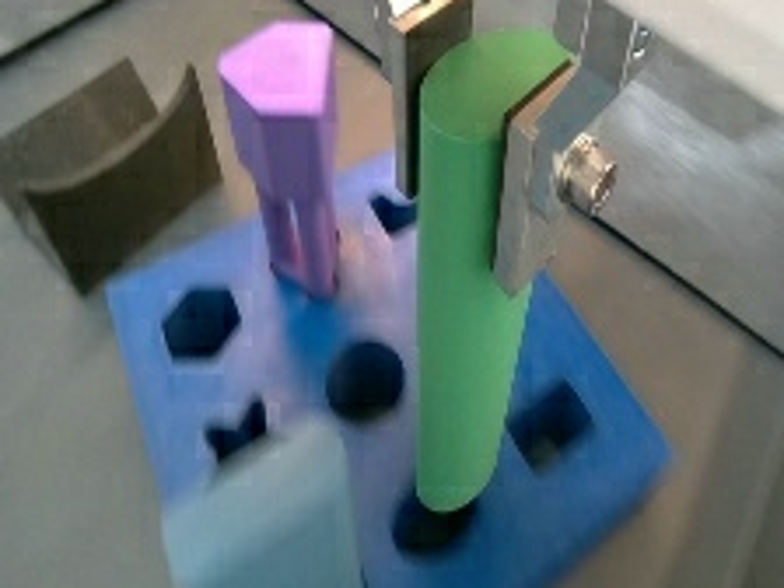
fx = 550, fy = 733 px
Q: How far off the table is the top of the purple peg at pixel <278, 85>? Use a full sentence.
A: Measured up from the table, the highest point of the purple peg at pixel <278, 85> is at 15.0 centimetres.
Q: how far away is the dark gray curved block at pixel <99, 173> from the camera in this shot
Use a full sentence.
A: The camera is separated from the dark gray curved block at pixel <99, 173> by 34.5 centimetres.
